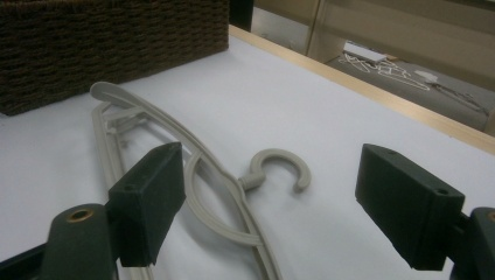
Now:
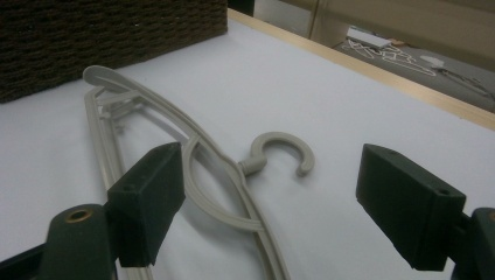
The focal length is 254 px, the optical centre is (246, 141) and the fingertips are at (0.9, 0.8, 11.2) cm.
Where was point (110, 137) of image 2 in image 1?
[115, 151]
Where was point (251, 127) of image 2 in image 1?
[250, 144]
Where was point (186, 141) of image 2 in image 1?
[188, 157]
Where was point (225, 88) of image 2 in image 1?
[226, 104]
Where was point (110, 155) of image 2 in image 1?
[116, 170]
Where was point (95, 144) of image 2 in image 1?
[101, 158]
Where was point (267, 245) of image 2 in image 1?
[266, 260]
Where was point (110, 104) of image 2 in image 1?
[116, 119]
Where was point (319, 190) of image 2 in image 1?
[315, 206]
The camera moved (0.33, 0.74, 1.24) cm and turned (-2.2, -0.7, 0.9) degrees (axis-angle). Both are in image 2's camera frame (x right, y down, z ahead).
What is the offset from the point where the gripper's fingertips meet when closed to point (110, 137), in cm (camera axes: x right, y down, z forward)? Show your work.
Match in image 1: (115, 151)
Lens distortion: small
Corrected for the turn = (115, 151) rotated by (2.2, 0.7, -0.9) degrees = (119, 143)
Disparity in x = 119 − 110 = 9 px, too small to triangulate
Depth ≈ 26.6 cm
Right of the camera = (x − centre x) × depth ÷ focal length = (110 − 246) × 26.6 ÷ 254 = -14.2 cm
Down from the camera = (y − centre y) × depth ÷ focal length = (137 − 141) × 26.6 ÷ 254 = -0.4 cm
Offset = (right, down, depth) − fingertips = (-14.2, -0.4, 26.6) − (0.9, 0.8, 11.2) = (-15.1, -1.2, 15.4) cm
Would closing now pinch that exact spot? no
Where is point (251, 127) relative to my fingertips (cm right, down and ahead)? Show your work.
Match in image 1: (250, 144)
Lens distortion: small
Corrected for the turn = (250, 144) rotated by (2.2, 0.7, -0.9) degrees = (253, 134)
Disparity in y = 134 − 127 = 7 px, too small to triangulate
Depth ≈ 30.1 cm
Right of the camera = (x − centre x) × depth ÷ focal length = (251 − 246) × 30.1 ÷ 254 = 0.6 cm
Down from the camera = (y − centre y) × depth ÷ focal length = (127 − 141) × 30.1 ÷ 254 = -1.7 cm
Offset = (right, down, depth) − fingertips = (0.6, -1.7, 30.1) − (0.9, 0.8, 11.2) = (-0.3, -2.5, 18.9) cm
Would closing now pinch that exact spot? no
